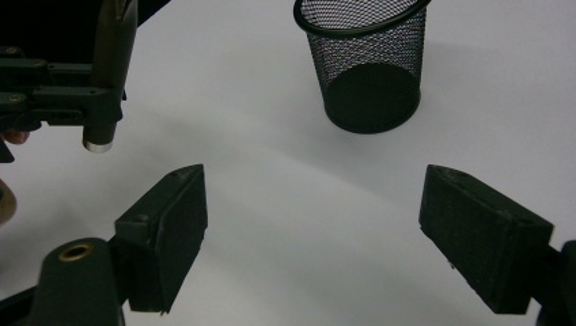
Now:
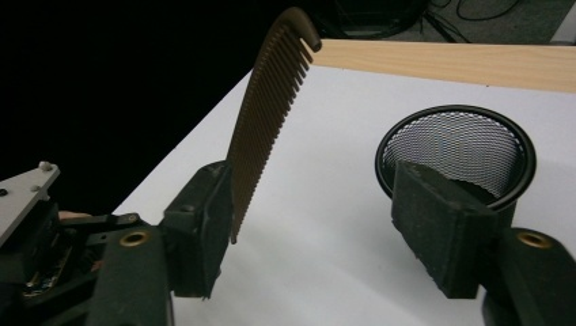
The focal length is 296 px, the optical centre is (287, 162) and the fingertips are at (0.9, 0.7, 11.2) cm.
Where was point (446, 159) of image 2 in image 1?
[369, 29]
